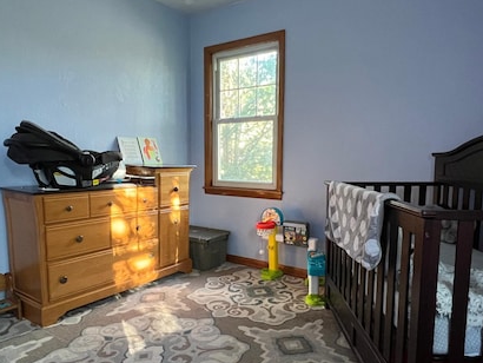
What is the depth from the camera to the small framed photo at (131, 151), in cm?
302.9
